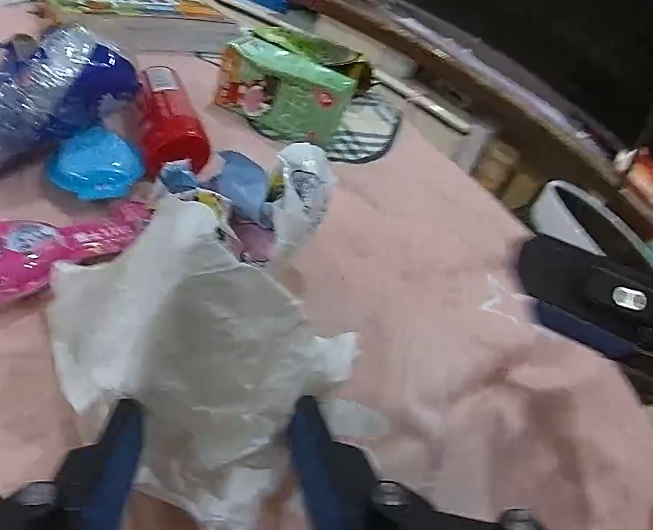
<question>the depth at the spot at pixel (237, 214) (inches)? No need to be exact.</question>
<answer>about 6 in</answer>
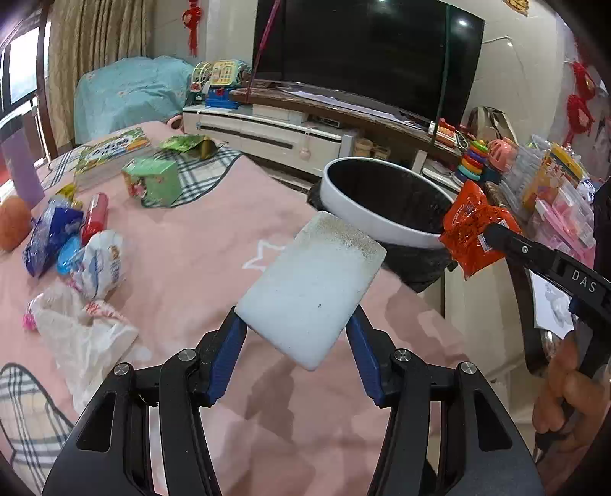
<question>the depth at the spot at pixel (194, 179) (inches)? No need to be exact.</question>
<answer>about 12 in</answer>
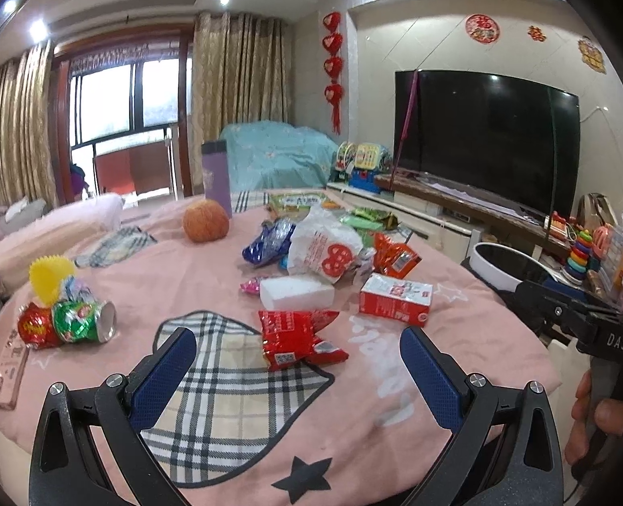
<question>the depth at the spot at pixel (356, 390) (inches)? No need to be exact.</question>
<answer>about 7 in</answer>
